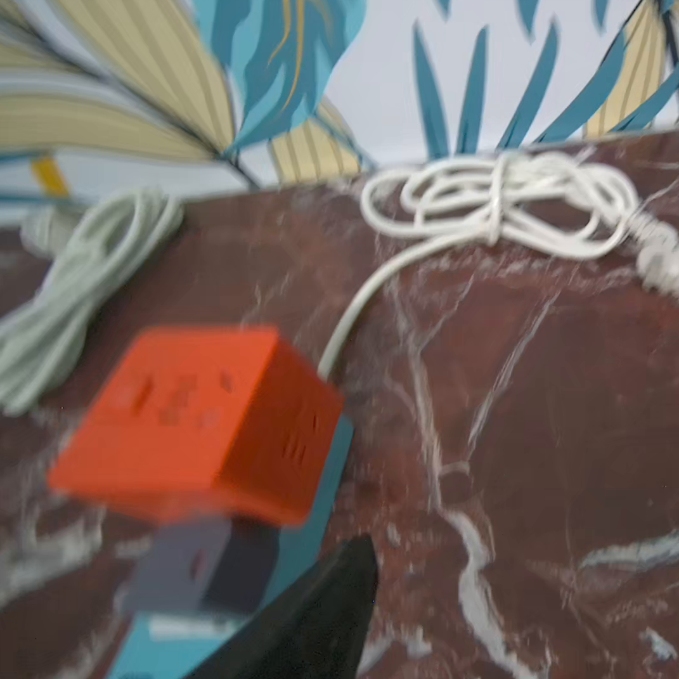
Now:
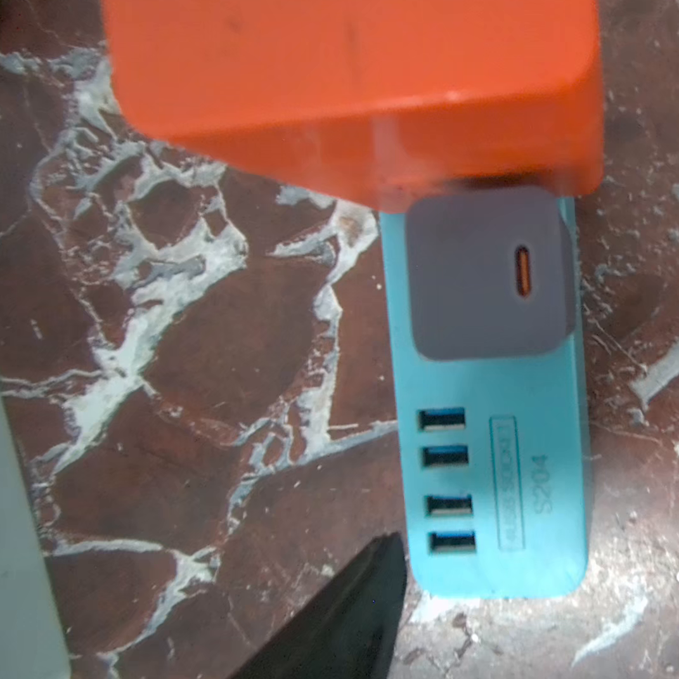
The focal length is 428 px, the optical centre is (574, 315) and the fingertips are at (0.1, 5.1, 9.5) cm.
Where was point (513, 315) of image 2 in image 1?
[178, 592]
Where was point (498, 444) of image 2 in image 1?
out of view
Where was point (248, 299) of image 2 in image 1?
[71, 587]
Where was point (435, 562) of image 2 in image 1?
out of view
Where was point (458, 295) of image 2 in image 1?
[155, 577]
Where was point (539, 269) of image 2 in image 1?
[205, 563]
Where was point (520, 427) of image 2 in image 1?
out of view
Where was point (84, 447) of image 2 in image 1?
out of view
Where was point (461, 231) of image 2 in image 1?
[176, 541]
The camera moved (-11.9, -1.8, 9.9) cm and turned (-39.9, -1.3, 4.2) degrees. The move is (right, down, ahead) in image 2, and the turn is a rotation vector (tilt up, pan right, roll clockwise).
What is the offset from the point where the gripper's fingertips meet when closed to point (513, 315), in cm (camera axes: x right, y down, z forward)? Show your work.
Same point in image 1: (178, 592)
Lens distortion: small
With the camera's turn undone = (178, 592) rotated by (39.9, 1.3, -4.2) degrees = (267, 283)
Disparity in x = 267 - 513 = -246 px
Pixels from centre = 267 - 574 = -307 px
Depth = (focal length × move right - pixels from centre × move ahead) / disparity = (428 × (-11.9) - (-307) × 9.9) / (-246) = (-5093.2 - (-3039.3)) / (-246) = -2053.9 / (-246) = 8.3 cm
Right of the camera = (x - centre x) × depth / focal length = (513 - 574) × 8.3 / 428 = -1.2 cm
Down from the camera = (y - centre y) × depth / focal length = (315 - 315) × 8.3 / 428 = 0.0 cm
From the fingertips = (right, down, depth) - fingertips = (-1.2, 0.0, 8.3) - (0.1, 5.1, 9.5) = (-1.3, -5.1, -1.2) cm
Between the fingers? no
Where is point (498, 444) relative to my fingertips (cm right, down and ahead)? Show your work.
Same point in image 1: out of view, so can't triangulate
Depth by eye ≈ 11.7 cm
Right of the camera ≈ -2.1 cm
Down from the camera ≈ 3.3 cm
From the fingertips = (right, down, depth) - fingertips = (-2.1, 3.3, 11.7) - (0.1, 5.1, 9.5) = (-2.2, -1.8, 2.2) cm
Between the fingers? no
